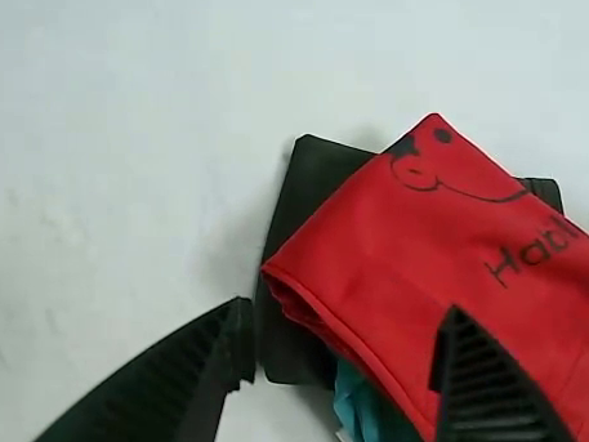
<question>From the camera's point of view, is the point at <465, 190> more than 50 centimetres away? Yes or no?</question>
<answer>no</answer>
<question>From the camera's point of view, is the point at <371, 179> more than 10 centimetres away? Yes or no?</question>
<answer>yes</answer>
<question>From the camera's point of view, is the point at <371, 340> more than 60 centimetres away? Yes or no?</question>
<answer>no</answer>
